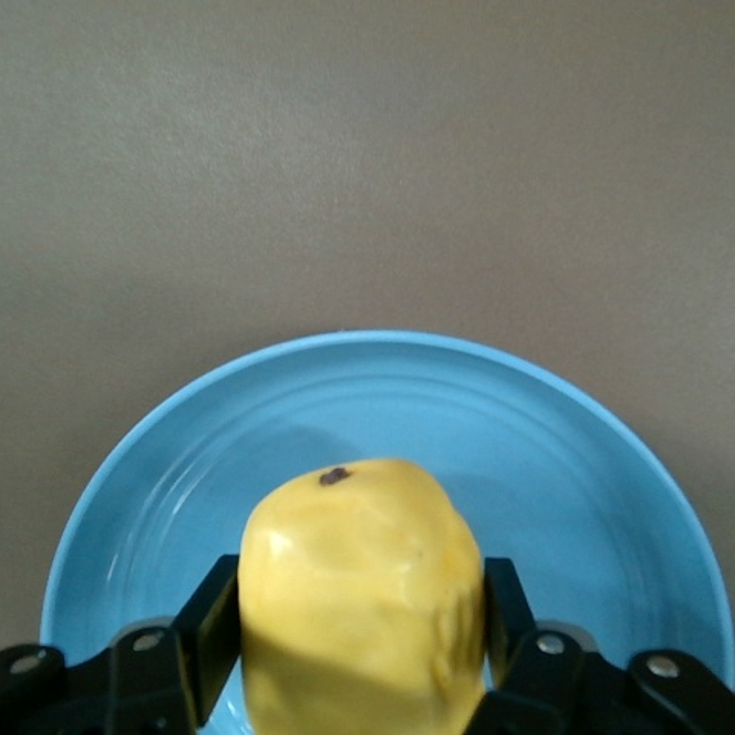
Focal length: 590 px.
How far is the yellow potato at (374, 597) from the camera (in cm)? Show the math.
Actual size ≈ 5.3 cm
Edges: (239, 597), (483, 597)
Apparent size = 483 - 239 = 244 px
Depth = focal length × actual size / apparent size = 590 × 5.3 / 244 = 12.8 cm
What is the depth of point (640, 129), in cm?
18.0
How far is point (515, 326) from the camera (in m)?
0.185
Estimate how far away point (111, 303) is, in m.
0.188
